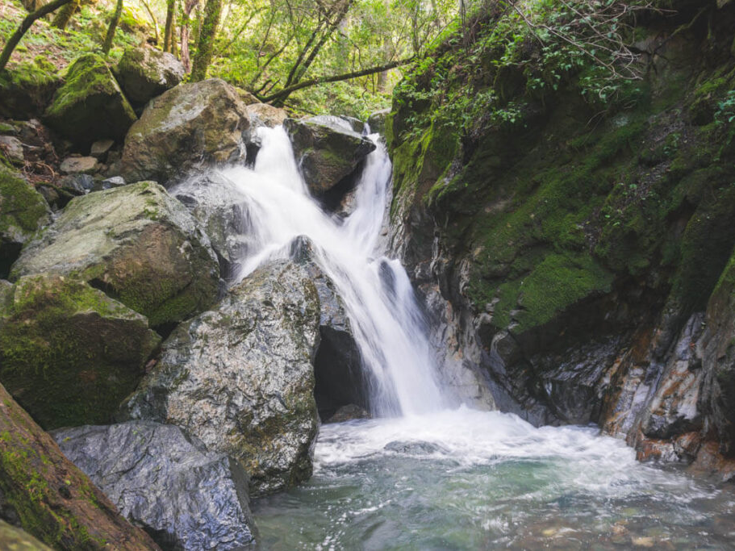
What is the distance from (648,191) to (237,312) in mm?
5032

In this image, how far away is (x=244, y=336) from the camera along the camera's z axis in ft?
17.1

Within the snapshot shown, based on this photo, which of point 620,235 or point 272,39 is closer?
point 620,235

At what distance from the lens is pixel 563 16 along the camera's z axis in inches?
229

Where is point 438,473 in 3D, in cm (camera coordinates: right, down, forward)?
(72, 201, 462)

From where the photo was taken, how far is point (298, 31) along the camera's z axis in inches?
411

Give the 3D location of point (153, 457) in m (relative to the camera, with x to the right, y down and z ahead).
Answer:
(-1.73, 1.47, 3.64)

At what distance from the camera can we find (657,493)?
149 inches

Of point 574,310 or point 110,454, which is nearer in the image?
point 110,454

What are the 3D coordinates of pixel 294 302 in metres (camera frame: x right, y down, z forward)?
(-0.96, 0.35, 5.90)

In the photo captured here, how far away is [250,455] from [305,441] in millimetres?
574

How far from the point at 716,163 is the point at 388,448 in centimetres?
474

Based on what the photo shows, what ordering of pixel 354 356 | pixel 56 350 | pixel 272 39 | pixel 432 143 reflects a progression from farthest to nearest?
pixel 272 39
pixel 432 143
pixel 354 356
pixel 56 350

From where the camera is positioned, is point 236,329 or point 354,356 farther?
point 354,356

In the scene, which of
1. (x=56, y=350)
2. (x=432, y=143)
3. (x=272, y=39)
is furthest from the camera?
(x=272, y=39)

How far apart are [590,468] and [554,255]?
2578mm

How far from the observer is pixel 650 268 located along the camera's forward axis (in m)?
5.34

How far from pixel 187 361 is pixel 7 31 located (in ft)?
35.0

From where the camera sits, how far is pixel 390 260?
884cm

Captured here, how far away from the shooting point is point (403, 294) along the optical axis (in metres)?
8.25

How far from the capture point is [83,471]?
3.45 meters

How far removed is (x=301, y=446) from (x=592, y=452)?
121 inches

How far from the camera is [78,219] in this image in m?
6.12
